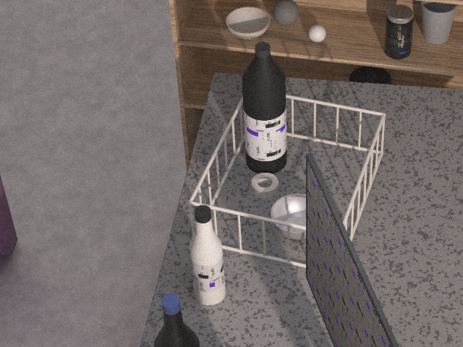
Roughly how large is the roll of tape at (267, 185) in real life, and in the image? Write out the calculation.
Actual span ≈ 5.6 cm
Opposite edges: (251, 185), (278, 185)
Apparent span = 278 - 251 = 27 px
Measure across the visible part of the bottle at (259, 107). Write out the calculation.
Actual span ≈ 8.5 cm
Opposite edges: (243, 108), (285, 107)
Apparent span = √((285 - 243)² + (108 - 107)²) = 42 px
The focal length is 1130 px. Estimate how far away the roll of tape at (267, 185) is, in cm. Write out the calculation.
Depth = focal length · actual span / apparent span = 1130 · 5.6 / 27 = 234.4 cm
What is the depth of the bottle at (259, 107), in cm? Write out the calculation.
Depth = focal length · actual span / apparent span = 1130 · 8.5 / 42 = 228.7 cm
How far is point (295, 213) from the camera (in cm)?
230.9
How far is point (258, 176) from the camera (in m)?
2.38
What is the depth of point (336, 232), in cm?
173.2
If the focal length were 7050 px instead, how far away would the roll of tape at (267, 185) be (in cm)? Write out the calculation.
Depth = focal length · actual span / apparent span = 7050 · 5.6 / 27 = 1462.2 cm
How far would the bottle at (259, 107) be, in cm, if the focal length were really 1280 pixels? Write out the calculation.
Depth = focal length · actual span / apparent span = 1280 · 8.5 / 42 = 259.0 cm
